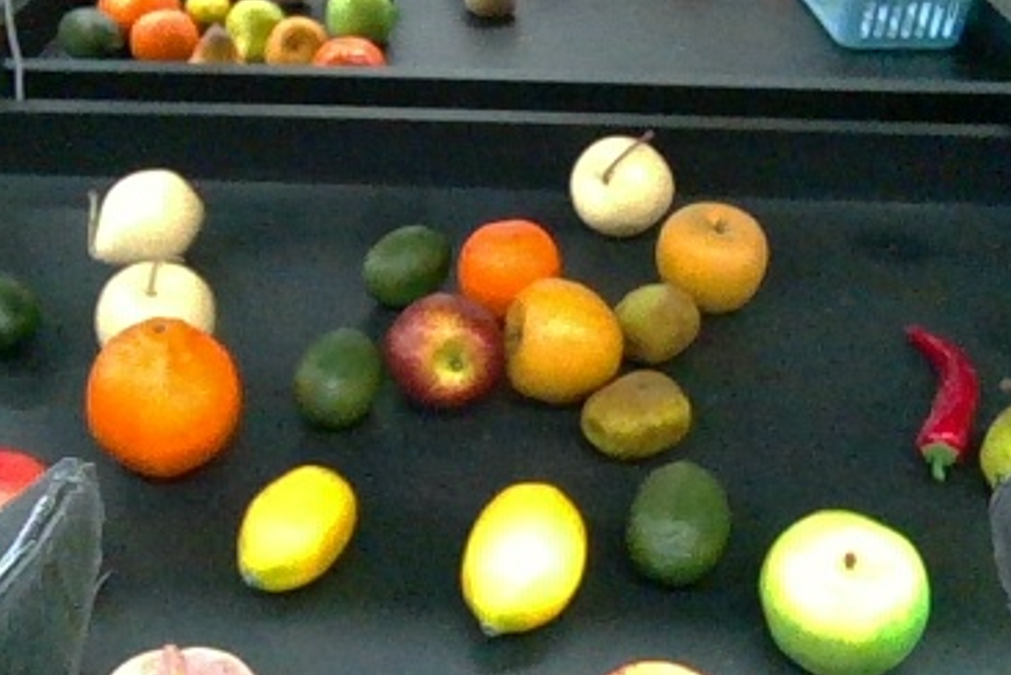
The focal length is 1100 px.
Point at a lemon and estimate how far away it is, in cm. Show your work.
Pixel: (524, 541)
Edges: (523, 483), (523, 629)
Size in the image = 629 - 483 = 146 px
Actual size ≈ 8.1 cm
Distance from the camera = focal length * actual size / size in the image = 1100 * 8.1 / 146 = 61.0 cm
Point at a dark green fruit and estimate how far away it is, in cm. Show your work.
Pixel: (342, 367)
Edges: (338, 329), (338, 428)
Size in the image = 428 - 329 = 99 px
Actual size ≈ 6.9 cm
Distance from the camera = focal length * actual size / size in the image = 1100 * 6.9 / 99 = 76.7 cm
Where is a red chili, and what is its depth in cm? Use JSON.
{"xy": [940, 439], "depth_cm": 71.5}
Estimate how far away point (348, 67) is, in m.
1.157
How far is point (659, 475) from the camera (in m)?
0.651
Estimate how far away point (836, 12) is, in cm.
145.7
